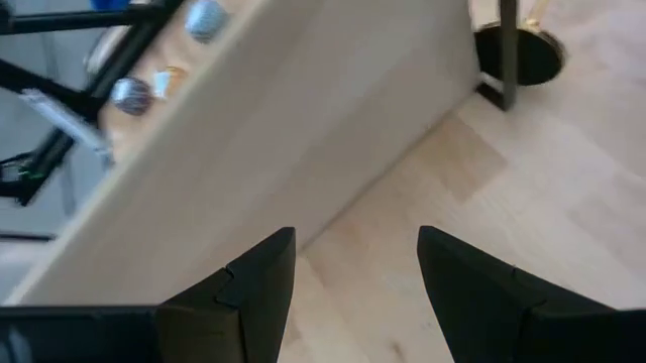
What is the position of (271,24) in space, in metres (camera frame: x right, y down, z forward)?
(-0.022, -0.065, 0.133)

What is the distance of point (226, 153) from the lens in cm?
17.4

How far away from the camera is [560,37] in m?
0.253

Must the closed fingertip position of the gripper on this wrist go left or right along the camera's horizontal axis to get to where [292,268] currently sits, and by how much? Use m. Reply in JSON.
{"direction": "left", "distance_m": 0.020}

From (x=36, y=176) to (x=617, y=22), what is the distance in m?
0.920

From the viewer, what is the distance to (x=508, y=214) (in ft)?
0.801

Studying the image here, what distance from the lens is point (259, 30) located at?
5.22 inches

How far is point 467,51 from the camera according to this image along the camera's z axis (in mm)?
228

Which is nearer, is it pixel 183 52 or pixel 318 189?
pixel 318 189

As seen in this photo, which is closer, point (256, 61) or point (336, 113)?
point (256, 61)

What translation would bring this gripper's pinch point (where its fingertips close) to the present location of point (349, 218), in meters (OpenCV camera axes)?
(0.014, 0.014, 0.201)

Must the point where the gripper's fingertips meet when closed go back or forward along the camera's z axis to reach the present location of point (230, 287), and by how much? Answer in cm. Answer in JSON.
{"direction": "back", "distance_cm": 4.4}

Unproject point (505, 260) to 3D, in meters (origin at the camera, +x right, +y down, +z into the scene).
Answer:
(0.133, 0.057, 0.239)

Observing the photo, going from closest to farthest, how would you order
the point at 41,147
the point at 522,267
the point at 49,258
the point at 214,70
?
the point at 214,70 → the point at 49,258 → the point at 522,267 → the point at 41,147

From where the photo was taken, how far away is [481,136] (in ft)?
0.873

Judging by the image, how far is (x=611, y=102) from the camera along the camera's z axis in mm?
227

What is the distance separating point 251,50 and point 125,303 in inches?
7.67

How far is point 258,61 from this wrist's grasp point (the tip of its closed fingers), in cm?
8.9

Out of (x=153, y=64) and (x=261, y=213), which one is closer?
(x=261, y=213)

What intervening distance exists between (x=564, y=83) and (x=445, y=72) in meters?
0.097

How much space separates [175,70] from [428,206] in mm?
408

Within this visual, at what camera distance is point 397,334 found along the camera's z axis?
0.869 feet

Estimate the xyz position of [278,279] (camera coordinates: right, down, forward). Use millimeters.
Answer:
(-12, 24, 82)

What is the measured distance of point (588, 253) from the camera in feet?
0.707

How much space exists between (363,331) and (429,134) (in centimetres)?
18.0

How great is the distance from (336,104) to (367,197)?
132mm

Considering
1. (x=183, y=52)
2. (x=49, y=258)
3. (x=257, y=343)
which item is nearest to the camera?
(x=257, y=343)
